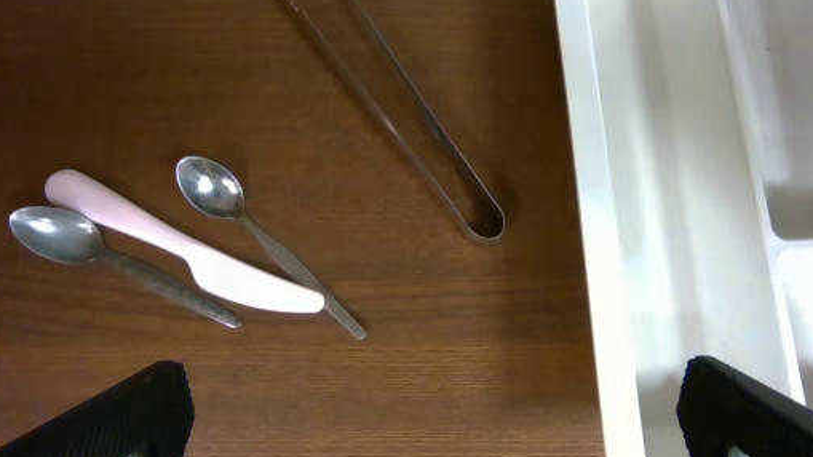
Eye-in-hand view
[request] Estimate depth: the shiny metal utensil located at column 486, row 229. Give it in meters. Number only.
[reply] 0.300
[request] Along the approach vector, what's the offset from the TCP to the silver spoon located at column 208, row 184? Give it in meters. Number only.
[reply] 0.187
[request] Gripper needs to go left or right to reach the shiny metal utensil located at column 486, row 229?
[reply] right
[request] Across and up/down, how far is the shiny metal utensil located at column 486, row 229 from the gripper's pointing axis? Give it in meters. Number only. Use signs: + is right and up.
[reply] [0.028, -0.072]
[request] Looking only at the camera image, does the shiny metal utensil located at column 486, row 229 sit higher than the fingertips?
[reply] yes
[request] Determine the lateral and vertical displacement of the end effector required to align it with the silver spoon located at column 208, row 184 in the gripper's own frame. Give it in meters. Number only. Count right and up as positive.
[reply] [-0.126, -0.042]
